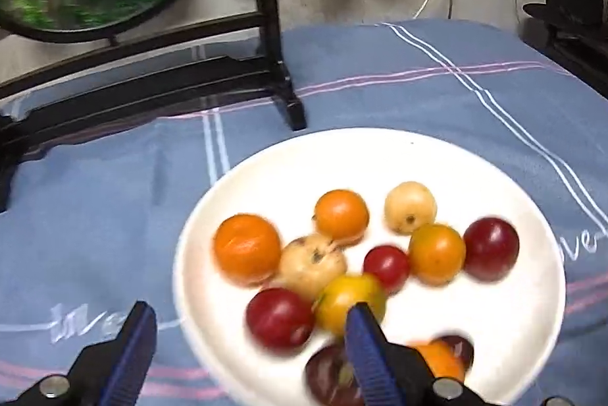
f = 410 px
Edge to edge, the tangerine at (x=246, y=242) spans 1.6 in.
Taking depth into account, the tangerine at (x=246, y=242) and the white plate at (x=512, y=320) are 7.0 in apart.
